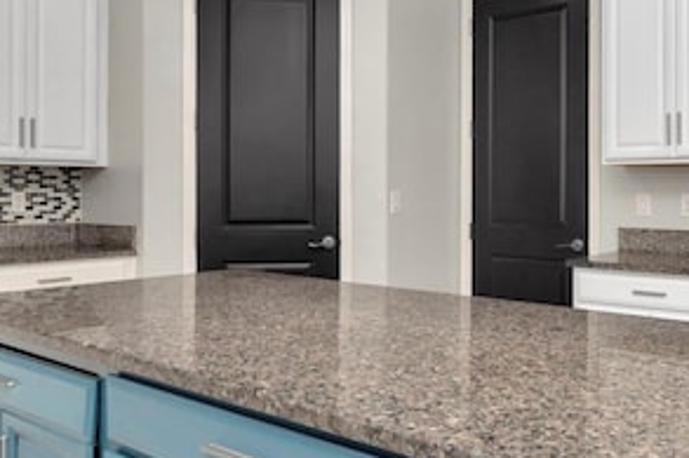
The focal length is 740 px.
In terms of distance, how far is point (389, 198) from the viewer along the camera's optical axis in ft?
12.7

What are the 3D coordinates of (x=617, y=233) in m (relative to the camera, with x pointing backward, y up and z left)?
(-3.60, -0.02, -1.40)

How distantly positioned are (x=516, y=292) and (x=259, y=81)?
1783 millimetres

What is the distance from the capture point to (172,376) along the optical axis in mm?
1238

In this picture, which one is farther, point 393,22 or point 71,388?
point 393,22

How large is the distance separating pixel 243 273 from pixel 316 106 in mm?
1518

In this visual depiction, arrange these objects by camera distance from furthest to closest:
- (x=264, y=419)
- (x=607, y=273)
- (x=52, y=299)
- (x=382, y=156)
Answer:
(x=382, y=156) → (x=607, y=273) → (x=52, y=299) → (x=264, y=419)

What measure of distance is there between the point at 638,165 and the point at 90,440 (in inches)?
111

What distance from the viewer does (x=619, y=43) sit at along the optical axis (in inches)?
128

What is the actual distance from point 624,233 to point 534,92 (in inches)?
36.2

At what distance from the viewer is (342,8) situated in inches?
151

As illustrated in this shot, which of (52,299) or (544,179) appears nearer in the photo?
(52,299)

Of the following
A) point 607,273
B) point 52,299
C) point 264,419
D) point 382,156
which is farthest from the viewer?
point 382,156

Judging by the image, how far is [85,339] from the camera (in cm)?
147

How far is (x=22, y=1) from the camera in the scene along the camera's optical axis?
12.5 feet

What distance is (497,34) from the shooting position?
4.08m

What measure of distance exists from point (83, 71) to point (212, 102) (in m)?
0.70

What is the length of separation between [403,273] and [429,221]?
0.35m

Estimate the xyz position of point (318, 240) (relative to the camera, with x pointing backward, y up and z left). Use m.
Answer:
(-3.86, -0.06, 0.11)

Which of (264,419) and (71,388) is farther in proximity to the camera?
(71,388)

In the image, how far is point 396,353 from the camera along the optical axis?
1297 mm

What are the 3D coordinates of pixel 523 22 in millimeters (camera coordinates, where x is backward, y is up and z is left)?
(-3960, 1152, -1001)

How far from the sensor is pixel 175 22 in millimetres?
3883
